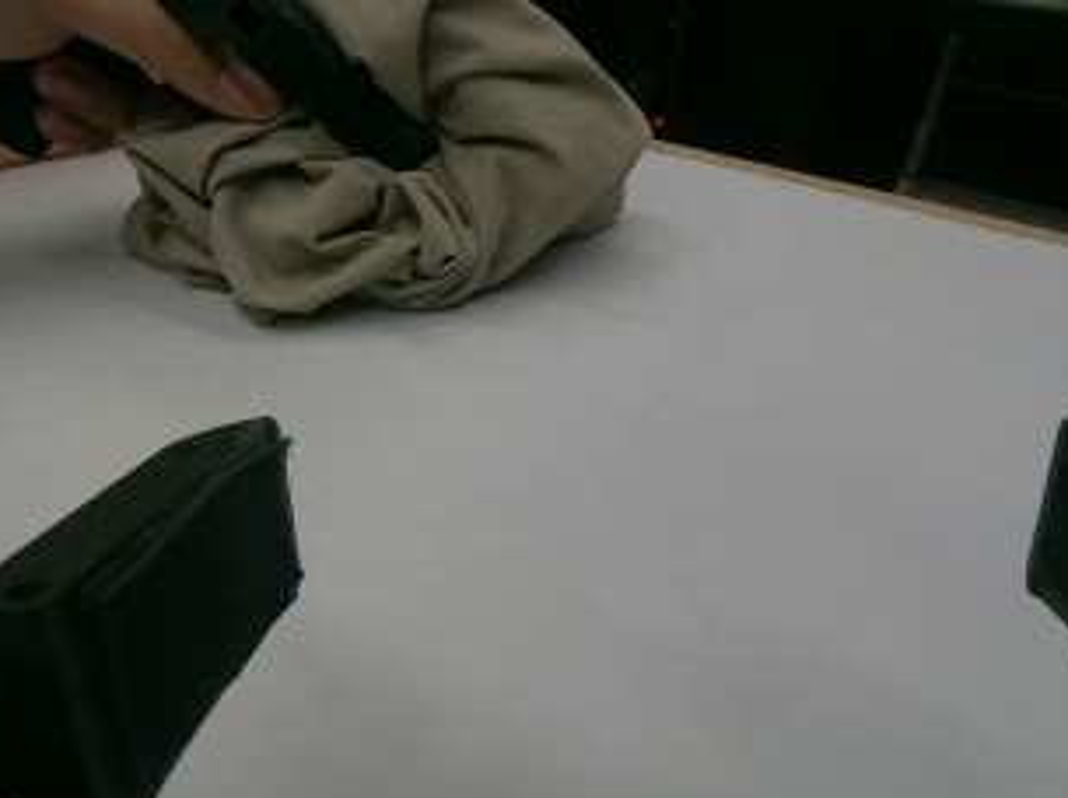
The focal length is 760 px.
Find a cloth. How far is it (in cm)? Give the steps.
Position in the image: (281, 218)
Opposite edges: (131, 159), (635, 159)
Size in the image = 635 - 131 = 504 px
Actual size ~ 17.6 cm
Distance = focal length * actual size / size in the image = 760 * 17.6 / 504 = 26.5 cm
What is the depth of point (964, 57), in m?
1.325
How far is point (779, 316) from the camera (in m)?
0.296
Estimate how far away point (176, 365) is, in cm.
23.3
